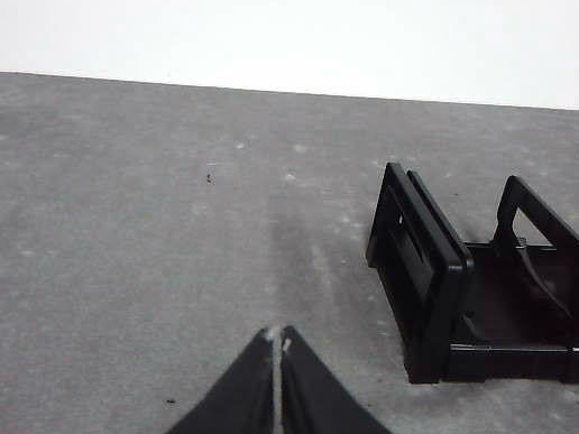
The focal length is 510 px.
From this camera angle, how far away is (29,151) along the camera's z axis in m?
0.482

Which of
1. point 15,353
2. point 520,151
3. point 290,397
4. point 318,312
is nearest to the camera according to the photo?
point 290,397

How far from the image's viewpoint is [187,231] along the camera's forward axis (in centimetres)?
38.8

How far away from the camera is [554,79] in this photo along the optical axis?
0.733m

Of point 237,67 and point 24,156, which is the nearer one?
point 24,156

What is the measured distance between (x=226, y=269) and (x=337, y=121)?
0.337 metres

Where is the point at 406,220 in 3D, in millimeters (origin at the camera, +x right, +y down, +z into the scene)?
(69, 2, 300)

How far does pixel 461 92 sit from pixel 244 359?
0.711 meters

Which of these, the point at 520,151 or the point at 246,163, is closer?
the point at 246,163

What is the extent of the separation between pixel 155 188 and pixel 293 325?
0.200 meters

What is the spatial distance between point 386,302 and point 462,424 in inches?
3.75

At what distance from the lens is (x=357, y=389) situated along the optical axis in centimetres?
27.2

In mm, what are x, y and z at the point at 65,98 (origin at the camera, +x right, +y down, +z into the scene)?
(-272, -145, 617)

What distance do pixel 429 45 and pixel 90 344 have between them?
1.951 ft

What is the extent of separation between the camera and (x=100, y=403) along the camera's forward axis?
0.815 feet

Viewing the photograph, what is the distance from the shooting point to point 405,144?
589 millimetres

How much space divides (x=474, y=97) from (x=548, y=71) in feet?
0.340

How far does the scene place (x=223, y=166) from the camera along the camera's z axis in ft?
1.620

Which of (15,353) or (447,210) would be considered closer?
(15,353)

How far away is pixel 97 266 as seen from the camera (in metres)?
0.341

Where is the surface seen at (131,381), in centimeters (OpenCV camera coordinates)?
(-8.1, 8.5, 26.1)

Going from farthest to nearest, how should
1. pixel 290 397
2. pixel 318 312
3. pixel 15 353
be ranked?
1. pixel 318 312
2. pixel 15 353
3. pixel 290 397

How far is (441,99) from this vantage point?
2.420 ft
